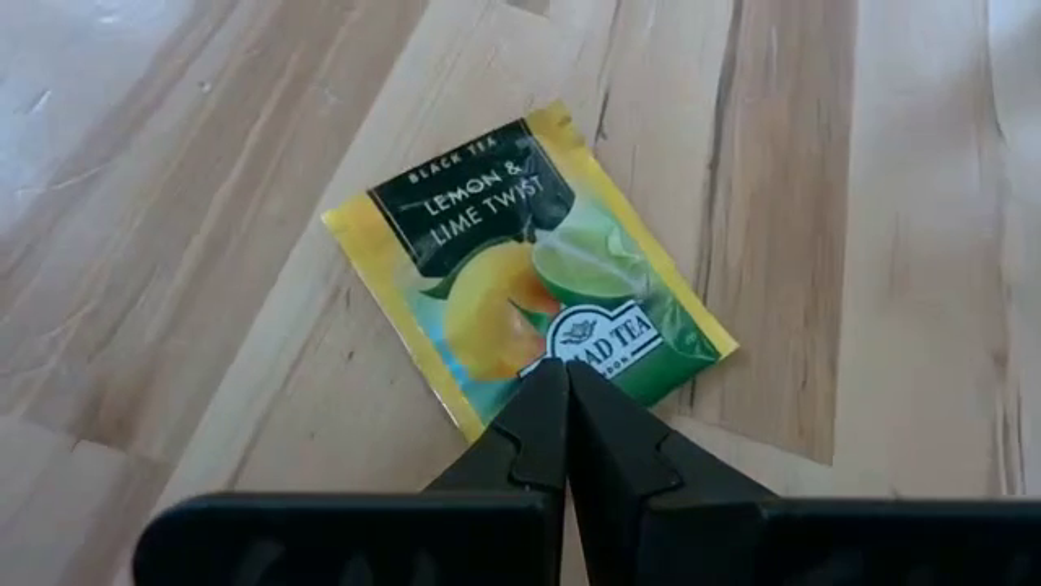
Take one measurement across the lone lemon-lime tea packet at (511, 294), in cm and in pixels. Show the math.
Real size ≈ 6.0 cm
Edges: (413, 358), (636, 214)
Size in pixels = √((636 - 413)² + (358 - 214)²) = 265 px
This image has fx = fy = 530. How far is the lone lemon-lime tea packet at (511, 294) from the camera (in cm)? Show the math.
Depth = focal length · real size / size in pixels = 530 · 6.0 / 265 = 12.0 cm
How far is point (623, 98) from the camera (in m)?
0.137
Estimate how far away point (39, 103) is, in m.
0.109
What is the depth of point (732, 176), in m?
0.134
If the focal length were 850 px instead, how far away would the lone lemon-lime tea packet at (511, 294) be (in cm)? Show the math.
Depth = focal length · real size / size in pixels = 850 · 6.0 / 265 = 19.2 cm
